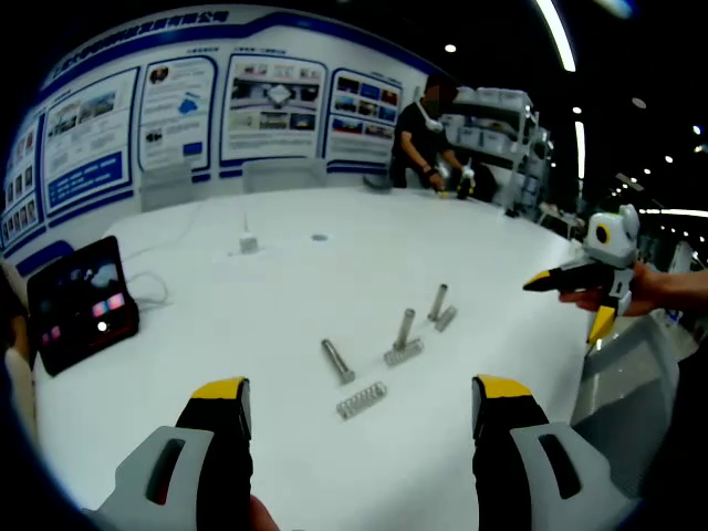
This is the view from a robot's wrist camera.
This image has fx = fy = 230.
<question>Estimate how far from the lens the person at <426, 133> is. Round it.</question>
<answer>about 1.32m</answer>
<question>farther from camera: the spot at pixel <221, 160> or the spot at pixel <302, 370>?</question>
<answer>the spot at pixel <221, 160></answer>
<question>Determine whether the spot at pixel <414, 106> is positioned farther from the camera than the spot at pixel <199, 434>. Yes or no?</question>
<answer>yes</answer>
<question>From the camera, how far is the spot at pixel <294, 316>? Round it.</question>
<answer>about 0.30m</answer>
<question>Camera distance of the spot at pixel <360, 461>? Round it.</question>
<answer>about 0.15m</answer>
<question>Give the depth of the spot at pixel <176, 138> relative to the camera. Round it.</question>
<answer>about 1.24m</answer>
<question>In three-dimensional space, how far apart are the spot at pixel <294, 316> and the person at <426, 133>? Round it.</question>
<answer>about 1.51m</answer>
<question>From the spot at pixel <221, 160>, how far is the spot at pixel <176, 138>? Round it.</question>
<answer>about 0.49m</answer>
